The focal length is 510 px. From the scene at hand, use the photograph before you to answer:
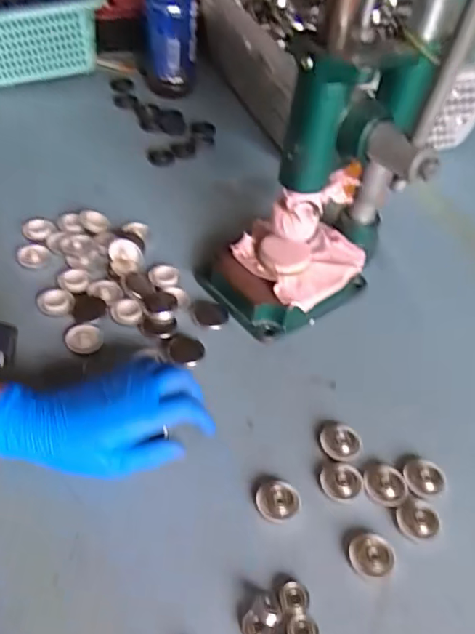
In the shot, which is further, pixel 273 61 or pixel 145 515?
pixel 273 61

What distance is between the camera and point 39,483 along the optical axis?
36.0cm

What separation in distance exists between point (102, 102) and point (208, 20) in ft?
0.608

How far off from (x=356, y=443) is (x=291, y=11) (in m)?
0.607

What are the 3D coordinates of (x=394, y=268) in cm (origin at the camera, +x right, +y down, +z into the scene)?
(16.4, -4.3, 57.4)

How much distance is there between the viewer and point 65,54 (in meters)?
0.822

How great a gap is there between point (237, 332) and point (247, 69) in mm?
438

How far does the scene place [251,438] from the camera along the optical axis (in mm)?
413

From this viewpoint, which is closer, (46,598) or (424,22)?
(46,598)

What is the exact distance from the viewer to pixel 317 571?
1.101 ft

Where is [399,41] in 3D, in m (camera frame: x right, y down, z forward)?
(0.125, -0.206, 0.467)

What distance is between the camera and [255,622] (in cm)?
30.2

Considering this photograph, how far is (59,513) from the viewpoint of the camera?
1.134 ft

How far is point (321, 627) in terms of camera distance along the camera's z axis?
30.9 cm

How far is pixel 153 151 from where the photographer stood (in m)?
0.745

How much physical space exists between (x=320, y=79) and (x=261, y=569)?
0.349 metres

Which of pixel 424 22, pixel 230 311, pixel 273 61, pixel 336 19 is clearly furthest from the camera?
pixel 273 61

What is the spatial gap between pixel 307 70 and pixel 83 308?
0.271m

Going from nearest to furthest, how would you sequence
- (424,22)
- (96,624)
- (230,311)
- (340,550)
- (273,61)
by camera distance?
(96,624) < (340,550) < (424,22) < (230,311) < (273,61)

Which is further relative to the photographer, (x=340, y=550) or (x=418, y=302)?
(x=418, y=302)

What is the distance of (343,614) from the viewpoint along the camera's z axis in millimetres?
316

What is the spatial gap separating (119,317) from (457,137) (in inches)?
21.13

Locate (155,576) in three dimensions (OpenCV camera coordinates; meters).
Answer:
(-0.058, 0.181, 0.324)
